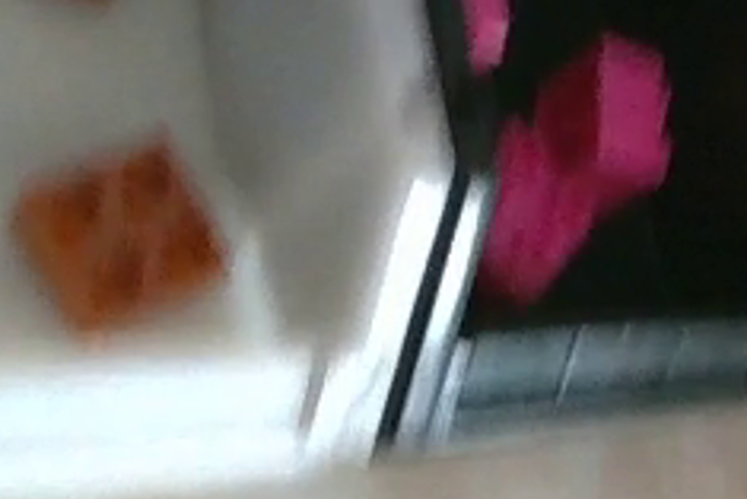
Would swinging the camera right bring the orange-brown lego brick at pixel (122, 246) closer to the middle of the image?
no
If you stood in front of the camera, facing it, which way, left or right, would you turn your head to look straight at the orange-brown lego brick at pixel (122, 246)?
right
